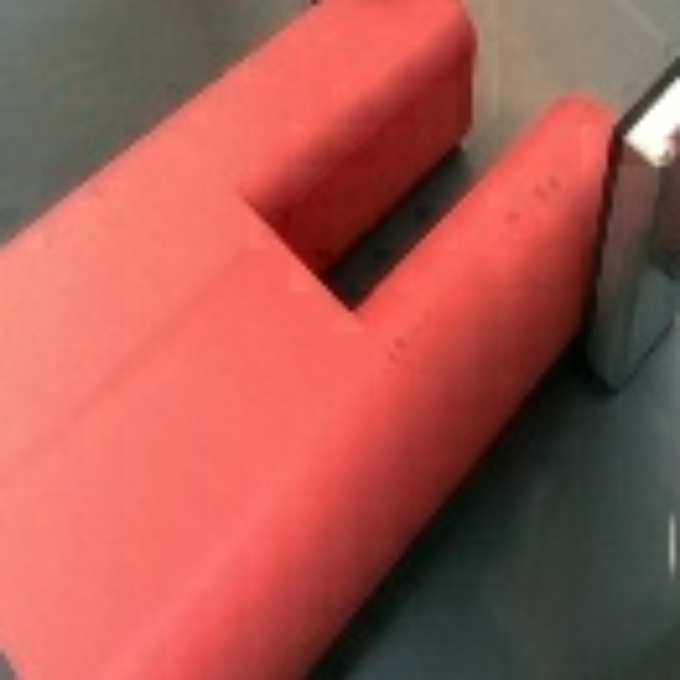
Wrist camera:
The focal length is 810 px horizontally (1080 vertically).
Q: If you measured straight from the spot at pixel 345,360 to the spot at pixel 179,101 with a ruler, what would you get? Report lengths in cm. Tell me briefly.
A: Roughly 7.7 cm in a straight line.
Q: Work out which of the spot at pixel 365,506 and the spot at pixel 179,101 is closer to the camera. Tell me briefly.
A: The nearer one is the spot at pixel 365,506.
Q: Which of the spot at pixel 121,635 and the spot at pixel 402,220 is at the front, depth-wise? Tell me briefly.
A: The spot at pixel 121,635, it seems.
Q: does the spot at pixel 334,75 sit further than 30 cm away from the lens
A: No.
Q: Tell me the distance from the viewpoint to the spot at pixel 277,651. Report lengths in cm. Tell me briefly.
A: It's roughly 10.2 cm from the lens.
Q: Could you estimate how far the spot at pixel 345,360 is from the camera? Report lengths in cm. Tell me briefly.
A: Roughly 11.1 cm from the viewpoint.
